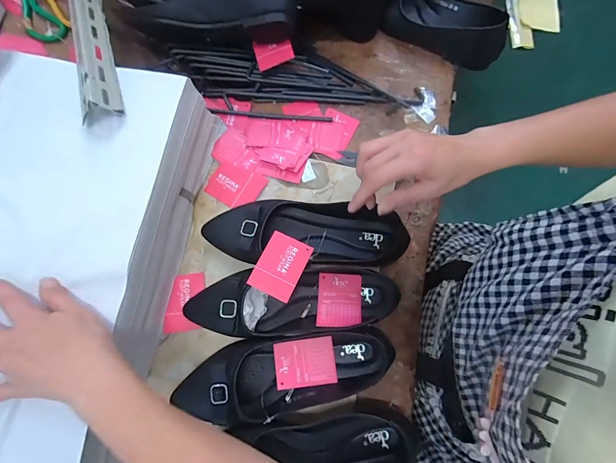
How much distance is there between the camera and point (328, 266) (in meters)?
0.41

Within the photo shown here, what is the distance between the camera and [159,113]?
1.285ft

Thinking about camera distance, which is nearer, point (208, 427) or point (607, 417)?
point (607, 417)

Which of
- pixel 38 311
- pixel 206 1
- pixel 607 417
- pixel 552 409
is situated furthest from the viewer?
pixel 206 1

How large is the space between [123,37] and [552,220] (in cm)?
67.7

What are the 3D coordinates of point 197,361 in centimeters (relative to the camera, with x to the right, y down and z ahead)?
(-14.2, 16.7, 41.6)

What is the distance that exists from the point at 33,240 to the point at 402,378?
0.46 meters

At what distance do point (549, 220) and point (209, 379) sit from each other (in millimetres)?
374

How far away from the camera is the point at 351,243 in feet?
1.43

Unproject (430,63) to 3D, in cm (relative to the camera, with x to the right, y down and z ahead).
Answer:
(20.5, -28.1, 54.1)

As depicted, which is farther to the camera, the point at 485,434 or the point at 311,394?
the point at 311,394

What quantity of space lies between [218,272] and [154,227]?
0.10 metres

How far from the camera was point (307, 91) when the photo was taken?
0.51 m

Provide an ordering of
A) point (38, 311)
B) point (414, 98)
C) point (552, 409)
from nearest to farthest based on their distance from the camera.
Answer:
point (552, 409) < point (38, 311) < point (414, 98)

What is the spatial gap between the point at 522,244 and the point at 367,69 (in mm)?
383

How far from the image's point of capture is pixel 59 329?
0.971 ft

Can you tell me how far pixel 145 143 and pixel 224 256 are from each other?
172 mm

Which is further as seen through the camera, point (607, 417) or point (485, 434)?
point (485, 434)

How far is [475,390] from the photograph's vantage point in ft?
1.00

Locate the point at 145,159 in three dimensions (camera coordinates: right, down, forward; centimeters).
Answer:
(-19.4, -8.5, 38.7)

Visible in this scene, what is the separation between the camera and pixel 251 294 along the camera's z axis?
0.41 m

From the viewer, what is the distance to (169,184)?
0.41 m

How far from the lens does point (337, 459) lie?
1.243 feet
